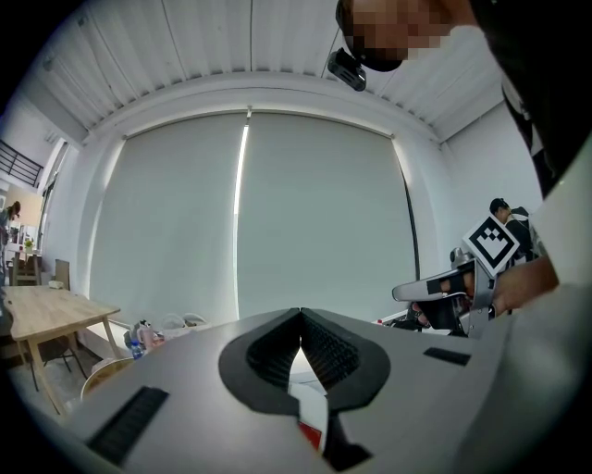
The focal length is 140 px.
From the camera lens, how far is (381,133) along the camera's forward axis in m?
1.307

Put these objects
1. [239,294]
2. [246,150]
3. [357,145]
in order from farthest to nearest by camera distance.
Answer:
1. [357,145]
2. [246,150]
3. [239,294]

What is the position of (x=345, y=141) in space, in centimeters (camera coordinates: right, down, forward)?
(47.1, -97.5, 119.4)

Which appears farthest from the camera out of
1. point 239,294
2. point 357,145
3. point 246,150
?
point 357,145

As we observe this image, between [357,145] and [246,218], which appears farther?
[357,145]

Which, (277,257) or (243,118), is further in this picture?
(243,118)

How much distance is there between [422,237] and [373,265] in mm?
683

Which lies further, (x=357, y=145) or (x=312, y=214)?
(x=357, y=145)

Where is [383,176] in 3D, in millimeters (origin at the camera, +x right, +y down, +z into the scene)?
(860, -631, 1220)

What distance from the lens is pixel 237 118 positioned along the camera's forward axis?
41.70 inches

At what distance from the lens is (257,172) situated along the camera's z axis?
3.265ft

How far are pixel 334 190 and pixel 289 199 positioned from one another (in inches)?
14.91

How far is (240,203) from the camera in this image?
3.102 feet

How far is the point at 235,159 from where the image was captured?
101.5 cm

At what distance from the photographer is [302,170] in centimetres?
106.1

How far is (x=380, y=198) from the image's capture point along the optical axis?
46.13 inches

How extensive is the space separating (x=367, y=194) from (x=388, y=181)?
0.367 m

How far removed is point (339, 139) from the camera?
1.182 metres

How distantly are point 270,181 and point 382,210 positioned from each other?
1.006 m

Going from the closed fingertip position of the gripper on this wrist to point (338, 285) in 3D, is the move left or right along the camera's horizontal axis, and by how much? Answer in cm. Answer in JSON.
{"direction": "right", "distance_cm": 28.9}

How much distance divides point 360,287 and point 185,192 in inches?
62.57

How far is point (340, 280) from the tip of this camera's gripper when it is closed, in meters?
0.979

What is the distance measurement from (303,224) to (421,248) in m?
1.244

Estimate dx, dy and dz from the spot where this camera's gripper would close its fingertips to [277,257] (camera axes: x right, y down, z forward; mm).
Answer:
(-146, 78, 833)

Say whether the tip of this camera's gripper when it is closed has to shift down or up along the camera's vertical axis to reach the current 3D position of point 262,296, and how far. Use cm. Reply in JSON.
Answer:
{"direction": "down", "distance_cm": 33.9}

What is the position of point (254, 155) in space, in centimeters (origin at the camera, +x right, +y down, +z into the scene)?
(-35.1, -66.9, 100.8)

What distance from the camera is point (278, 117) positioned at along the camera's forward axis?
43.40 inches
